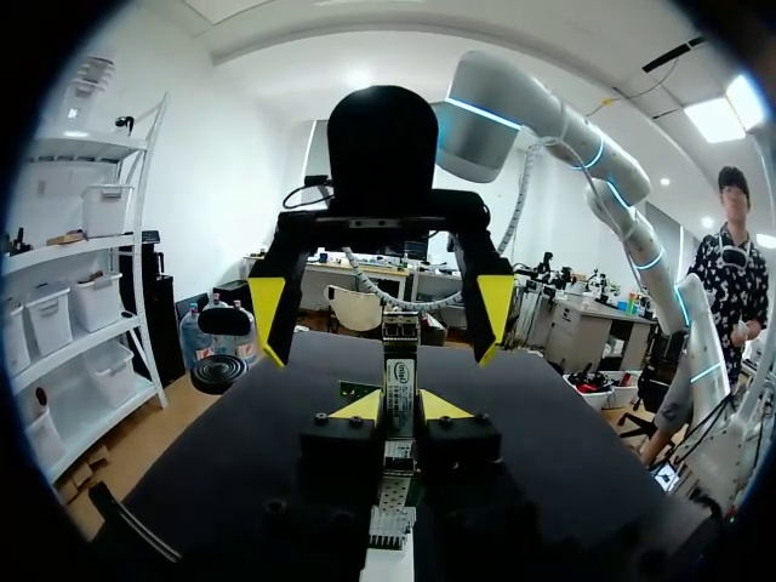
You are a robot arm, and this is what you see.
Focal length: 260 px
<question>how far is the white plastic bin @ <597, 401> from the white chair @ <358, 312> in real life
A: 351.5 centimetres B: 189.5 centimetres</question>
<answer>B</answer>
